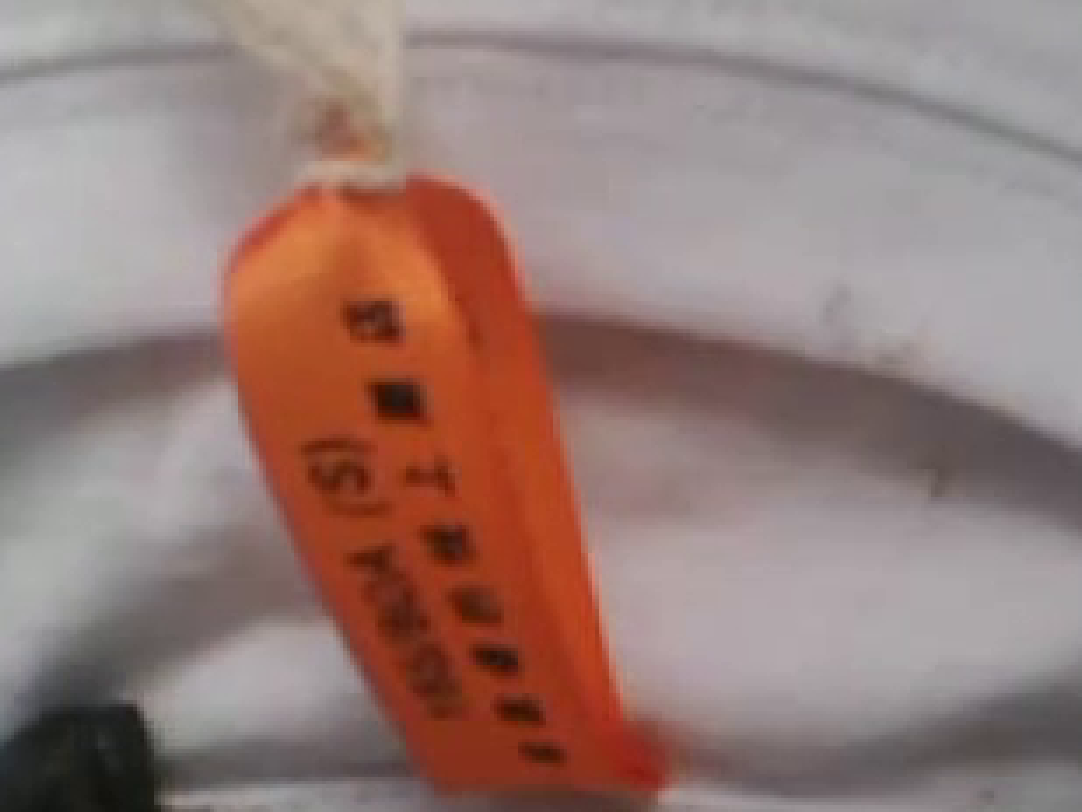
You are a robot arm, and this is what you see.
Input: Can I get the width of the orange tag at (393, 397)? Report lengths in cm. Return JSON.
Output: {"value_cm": 1.7}
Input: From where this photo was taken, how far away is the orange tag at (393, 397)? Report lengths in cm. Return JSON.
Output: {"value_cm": 9.6}
